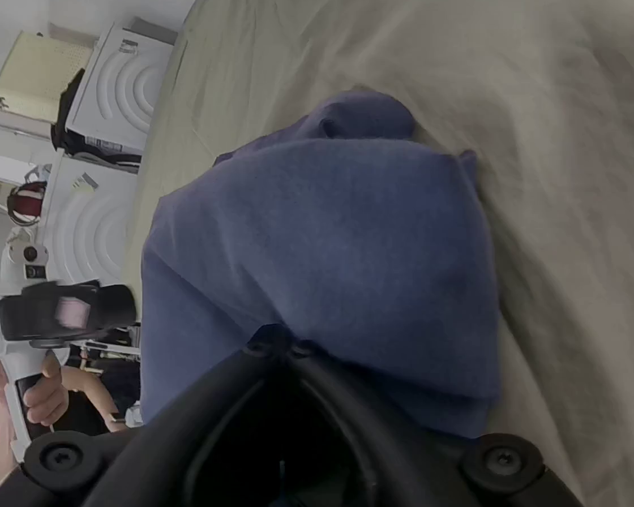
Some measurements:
Seen from the camera, point (482, 57) lies at a depth of 8 cm.
Straight-line distance, point (334, 123) to point (550, 171): 7 cm.
Along the camera's viewing axis, point (56, 408) is 22 cm out.
The picture puts point (343, 158) at a depth of 9 cm.
Seen from the camera, point (133, 50) lies at a depth of 103 cm.
The direct distance between point (482, 57) and point (56, 408) works out to 40 cm.
Point (343, 158) lies at a distance from point (133, 50) of about 148 cm.
